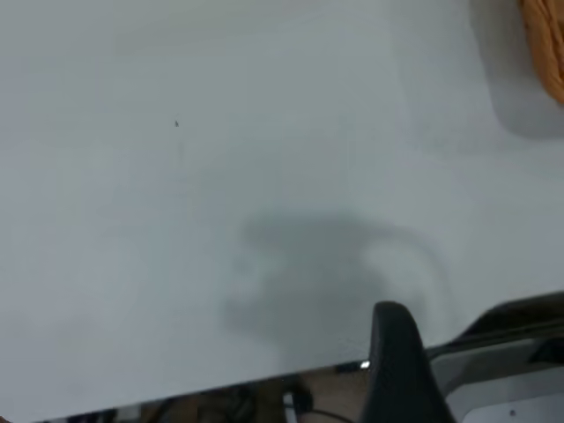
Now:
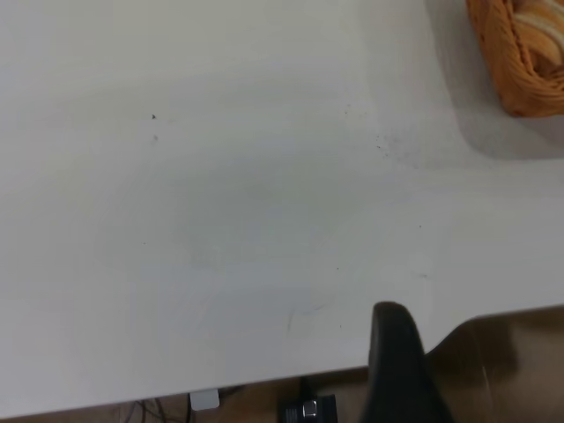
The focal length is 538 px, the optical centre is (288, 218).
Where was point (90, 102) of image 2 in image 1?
[113, 110]
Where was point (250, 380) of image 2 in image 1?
[297, 368]
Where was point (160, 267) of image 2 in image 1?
[206, 273]
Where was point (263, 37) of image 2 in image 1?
[279, 15]
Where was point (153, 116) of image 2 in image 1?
[177, 120]
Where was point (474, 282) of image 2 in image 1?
[502, 271]
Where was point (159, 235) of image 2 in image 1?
[200, 243]
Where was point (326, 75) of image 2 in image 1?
[350, 56]
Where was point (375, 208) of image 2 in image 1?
[405, 203]
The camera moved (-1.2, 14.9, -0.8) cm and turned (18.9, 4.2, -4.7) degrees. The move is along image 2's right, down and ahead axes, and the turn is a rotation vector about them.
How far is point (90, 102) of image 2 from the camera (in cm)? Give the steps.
In image 1: (113, 110)
Lens distortion: small
With the camera's turn undone = (113, 110) rotated by (-18.9, -4.2, 4.7) degrees = (73, 273)
Disparity in y = 273 − 102 = 171 px
Pixels from centre = 273 − 218 = 55 px
Depth = (focal length × move down − pixels from centre × move ahead) ÷ disparity = (538 × 14.9 − 55 × (-0.8)) ÷ 171 = (8016.2 − (-44)) ÷ 171 = 8060.2 ÷ 171 = 47.1 cm
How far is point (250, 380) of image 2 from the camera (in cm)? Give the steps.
In image 1: (297, 368)
Lens distortion: small
With the camera's turn undone = (297, 368) rotated by (-18.9, -4.2, 4.7) degrees = (233, 587)
Disparity in y = 587 − 380 = 207 px
Pixels from centre = 587 − 218 = 369 px
Depth = (focal length × move down − pixels from centre × move ahead) ÷ disparity = (538 × 14.9 − 369 × (-0.8)) ÷ 207 = (8016.2 − (-295.2)) ÷ 207 = 8311.4 ÷ 207 = 40.2 cm
